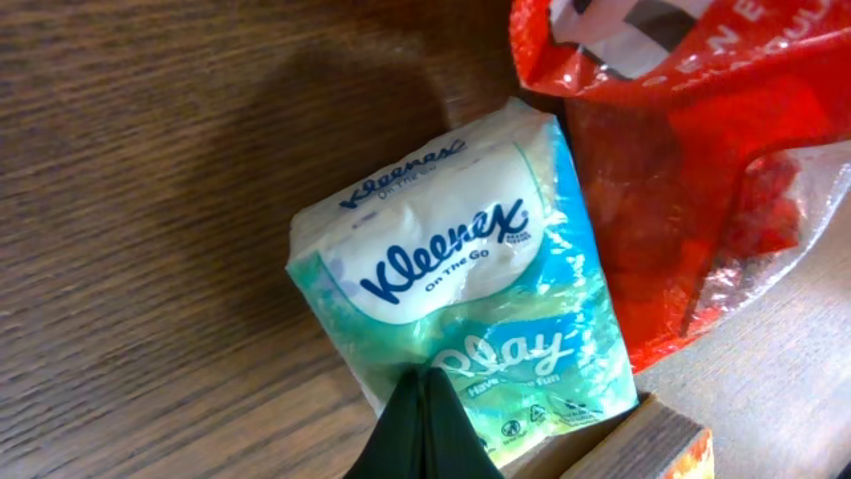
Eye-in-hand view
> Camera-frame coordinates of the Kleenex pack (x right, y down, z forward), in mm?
(3, 5, 75)
